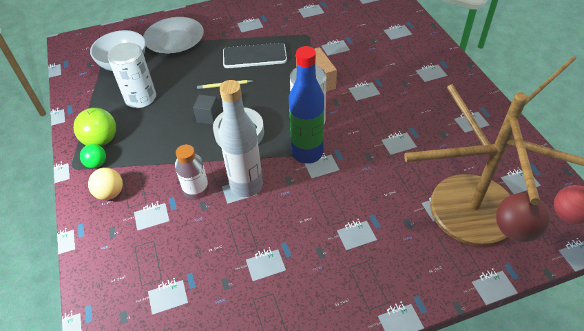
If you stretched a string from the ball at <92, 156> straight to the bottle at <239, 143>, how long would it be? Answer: 12.1 in.
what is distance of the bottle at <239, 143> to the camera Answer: 30.7 in.
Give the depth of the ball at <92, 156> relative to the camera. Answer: 35.7 in.
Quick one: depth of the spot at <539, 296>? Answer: 64.5 in.
